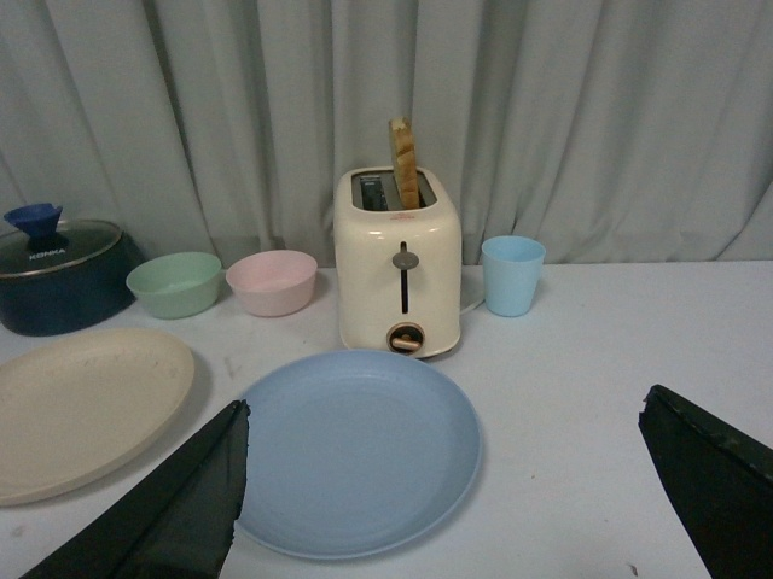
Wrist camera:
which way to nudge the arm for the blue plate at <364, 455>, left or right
left
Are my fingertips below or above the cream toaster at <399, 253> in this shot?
below
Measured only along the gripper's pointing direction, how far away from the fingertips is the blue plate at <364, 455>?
approximately 211 millimeters
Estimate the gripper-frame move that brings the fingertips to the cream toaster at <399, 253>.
2 millimeters to the right, 120 millimeters down, 329 millimeters forward
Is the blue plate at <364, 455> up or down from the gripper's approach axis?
down
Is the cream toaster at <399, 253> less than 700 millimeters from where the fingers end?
yes
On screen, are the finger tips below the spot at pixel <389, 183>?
yes
